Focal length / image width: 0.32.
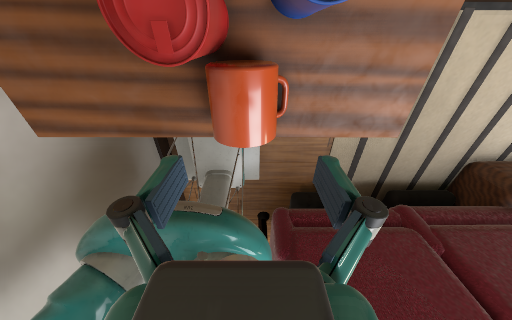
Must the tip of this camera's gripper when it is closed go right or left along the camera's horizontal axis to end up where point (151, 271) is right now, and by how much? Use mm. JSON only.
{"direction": "left", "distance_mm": 37}

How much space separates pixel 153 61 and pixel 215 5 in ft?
0.258

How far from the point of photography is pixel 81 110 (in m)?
0.321

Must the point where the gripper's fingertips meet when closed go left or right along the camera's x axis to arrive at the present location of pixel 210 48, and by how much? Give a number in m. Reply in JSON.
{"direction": "left", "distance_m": 0.048}

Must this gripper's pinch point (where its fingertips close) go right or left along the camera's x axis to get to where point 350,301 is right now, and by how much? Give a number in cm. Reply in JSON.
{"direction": "right", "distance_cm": 2.8}

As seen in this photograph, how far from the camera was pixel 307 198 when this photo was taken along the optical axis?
135.9cm

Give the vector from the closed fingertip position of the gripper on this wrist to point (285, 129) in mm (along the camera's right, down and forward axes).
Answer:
(60, -64, 207)

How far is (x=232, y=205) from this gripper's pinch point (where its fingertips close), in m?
1.522

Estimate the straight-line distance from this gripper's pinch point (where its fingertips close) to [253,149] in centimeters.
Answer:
96.1

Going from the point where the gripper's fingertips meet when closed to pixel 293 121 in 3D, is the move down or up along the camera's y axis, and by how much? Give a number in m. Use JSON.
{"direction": "up", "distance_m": 0.077}

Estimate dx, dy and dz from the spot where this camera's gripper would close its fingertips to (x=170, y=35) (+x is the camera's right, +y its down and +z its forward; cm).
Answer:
(-7.0, -11.4, 2.1)

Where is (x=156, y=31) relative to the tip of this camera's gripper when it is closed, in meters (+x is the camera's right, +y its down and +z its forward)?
(-0.080, -0.115, 0.018)

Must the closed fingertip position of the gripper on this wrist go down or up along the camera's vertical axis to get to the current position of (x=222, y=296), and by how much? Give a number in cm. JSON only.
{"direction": "down", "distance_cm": 1.6}

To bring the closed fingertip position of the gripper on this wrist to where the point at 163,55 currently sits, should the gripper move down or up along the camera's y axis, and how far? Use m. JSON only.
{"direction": "up", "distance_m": 0.102}

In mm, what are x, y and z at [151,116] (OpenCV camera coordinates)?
(-189, -79, 328)

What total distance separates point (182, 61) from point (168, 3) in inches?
1.61

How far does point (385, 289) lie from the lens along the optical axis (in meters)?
0.741

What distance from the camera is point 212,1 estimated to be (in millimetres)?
159

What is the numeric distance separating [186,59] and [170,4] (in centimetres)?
3.9

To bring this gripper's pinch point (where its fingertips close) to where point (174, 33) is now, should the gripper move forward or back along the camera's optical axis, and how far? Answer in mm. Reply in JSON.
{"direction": "forward", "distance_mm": 20}
